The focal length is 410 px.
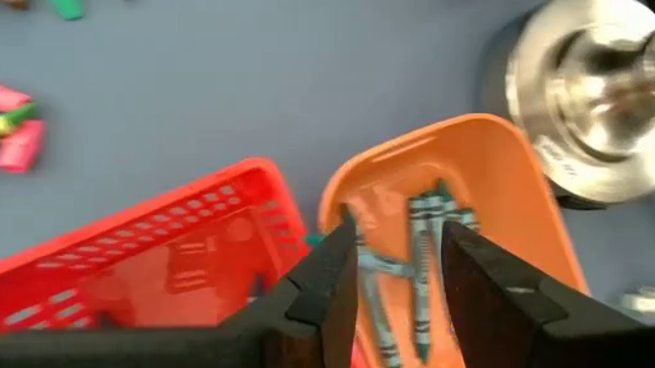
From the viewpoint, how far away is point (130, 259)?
205 mm

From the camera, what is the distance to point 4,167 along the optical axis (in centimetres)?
19.2

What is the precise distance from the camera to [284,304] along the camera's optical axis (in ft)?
0.216

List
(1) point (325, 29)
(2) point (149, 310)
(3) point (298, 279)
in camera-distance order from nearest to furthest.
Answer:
(3) point (298, 279), (2) point (149, 310), (1) point (325, 29)

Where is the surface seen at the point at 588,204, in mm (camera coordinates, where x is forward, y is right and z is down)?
(224, 147, 12)

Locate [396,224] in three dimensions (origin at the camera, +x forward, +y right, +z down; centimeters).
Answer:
(22.8, 3.9, 2.2)

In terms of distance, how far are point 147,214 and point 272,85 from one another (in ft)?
0.321

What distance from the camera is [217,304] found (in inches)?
8.27

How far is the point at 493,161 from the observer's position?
203 millimetres

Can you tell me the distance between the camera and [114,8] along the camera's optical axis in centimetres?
21.1

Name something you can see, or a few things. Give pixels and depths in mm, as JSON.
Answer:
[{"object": "orange tray", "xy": [511, 192], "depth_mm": 202}]

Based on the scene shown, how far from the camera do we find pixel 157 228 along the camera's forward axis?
7.09 inches

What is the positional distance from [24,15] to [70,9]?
0.068ft

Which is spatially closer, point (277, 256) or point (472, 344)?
point (472, 344)

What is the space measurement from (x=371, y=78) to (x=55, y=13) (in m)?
0.159

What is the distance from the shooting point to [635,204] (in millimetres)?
259

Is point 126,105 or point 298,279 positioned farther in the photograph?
point 126,105

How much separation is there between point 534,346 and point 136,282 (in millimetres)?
190
